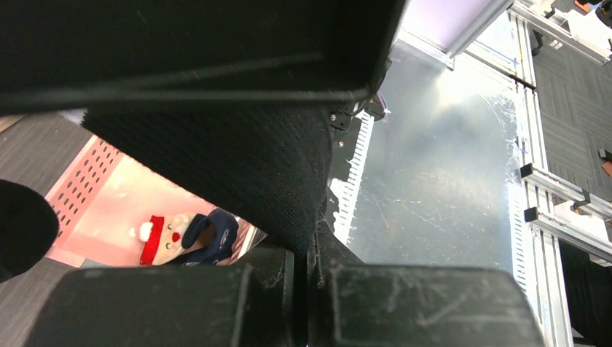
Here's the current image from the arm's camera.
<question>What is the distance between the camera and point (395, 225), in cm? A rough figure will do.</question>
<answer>Depth: 54 cm.</answer>
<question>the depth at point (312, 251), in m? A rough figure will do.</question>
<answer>0.09 m from the camera.</answer>
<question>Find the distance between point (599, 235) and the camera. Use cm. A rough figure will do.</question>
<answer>Close to 70 cm.</answer>
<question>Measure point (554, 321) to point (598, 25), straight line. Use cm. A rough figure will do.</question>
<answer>I get 111 cm.</answer>
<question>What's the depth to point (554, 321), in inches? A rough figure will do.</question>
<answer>The camera is 22 in from point (554, 321).</answer>
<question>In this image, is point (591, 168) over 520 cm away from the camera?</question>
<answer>No.</answer>
